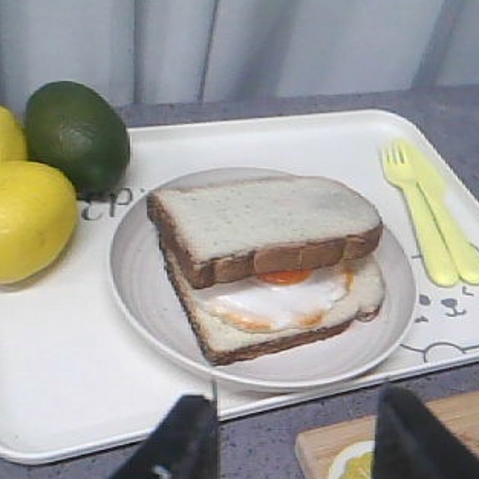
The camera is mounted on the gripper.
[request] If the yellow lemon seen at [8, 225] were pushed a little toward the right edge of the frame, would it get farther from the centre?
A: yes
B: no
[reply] B
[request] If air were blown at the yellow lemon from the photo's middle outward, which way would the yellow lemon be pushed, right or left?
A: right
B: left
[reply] B
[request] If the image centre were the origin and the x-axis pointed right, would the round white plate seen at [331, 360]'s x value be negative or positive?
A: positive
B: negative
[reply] A
